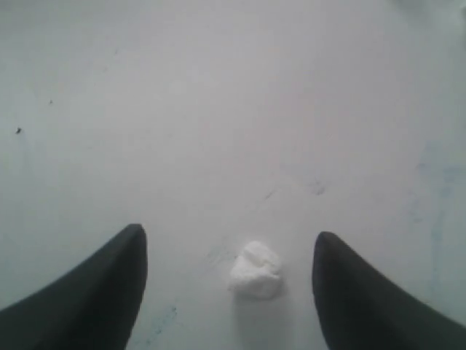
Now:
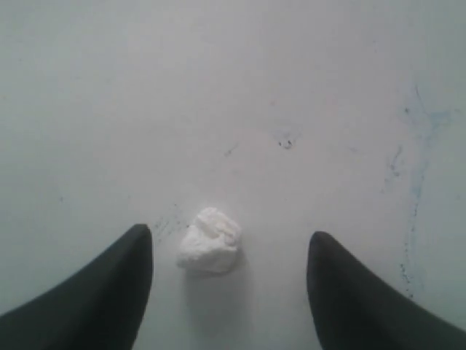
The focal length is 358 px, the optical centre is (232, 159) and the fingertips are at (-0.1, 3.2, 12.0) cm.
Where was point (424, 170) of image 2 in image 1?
[441, 218]
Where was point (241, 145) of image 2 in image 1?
[279, 190]
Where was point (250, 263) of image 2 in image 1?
[290, 291]
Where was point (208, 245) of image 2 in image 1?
[255, 272]
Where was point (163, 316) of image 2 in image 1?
[215, 333]
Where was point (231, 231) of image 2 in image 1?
[274, 262]
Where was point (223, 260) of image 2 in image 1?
[268, 286]
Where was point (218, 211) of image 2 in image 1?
[262, 245]
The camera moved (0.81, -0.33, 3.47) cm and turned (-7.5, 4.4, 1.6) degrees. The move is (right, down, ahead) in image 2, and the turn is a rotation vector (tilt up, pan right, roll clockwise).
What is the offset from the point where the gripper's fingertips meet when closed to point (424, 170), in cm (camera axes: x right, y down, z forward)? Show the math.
Match in image 1: (441, 218)
Lens distortion: small
Without the rotation = (441, 218) rotated by (7.5, -4.4, -1.6) degrees = (404, 164)
Shift in x = 404 − 424 = -20 px
Pixels from centre = 404 − 232 = 172 px
Depth = (focal length × move right − pixels from centre × move ahead) ÷ shift = (358 × 0.81 − 172 × 3.47) ÷ (-20) = (289.98 − 596.84) ÷ (-20) = -306.86 ÷ (-20) = 15.3 cm
Right of the camera = (x − centre x) × depth ÷ focal length = (424 − 232) × 15.3 ÷ 358 = 8.2 cm
Down from the camera = (y − centre y) × depth ÷ focal length = (170 − 159) × 15.3 ÷ 358 = 0.5 cm
From the fingertips = (right, down, depth) − fingertips = (8.2, 0.5, 15.3) − (-0.1, 3.2, 12.0) = (8.3, -2.7, 3.3) cm
Between the fingers? no
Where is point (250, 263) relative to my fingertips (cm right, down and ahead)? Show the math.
Match in image 1: (290, 291)
Lens distortion: small
Without the rotation = (290, 291) rotated by (7.5, -4.4, -1.6) degrees = (263, 238)
Shift in y = 238 − 263 = -25 px
Pixels from centre = 238 − 159 = 79 px
Depth = (focal length × move down − pixels from centre × move ahead) ÷ shift = (358 × (-0.33) − 79 × 3.47) ÷ (-25) = (-118.14 − 274.13) ÷ (-25) = -392.27 ÷ (-25) = 15.7 cm
Right of the camera = (x − centre x) × depth ÷ focal length = (250 − 232) × 15.7 ÷ 358 = 0.8 cm
Down from the camera = (y − centre y) × depth ÷ focal length = (263 − 159) × 15.7 ÷ 358 = 4.6 cm
From the fingertips = (right, down, depth) − fingertips = (0.8, 4.6, 15.7) − (-0.1, 3.2, 12.0) = (0.9, 1.4, 3.7) cm
Between the fingers? no
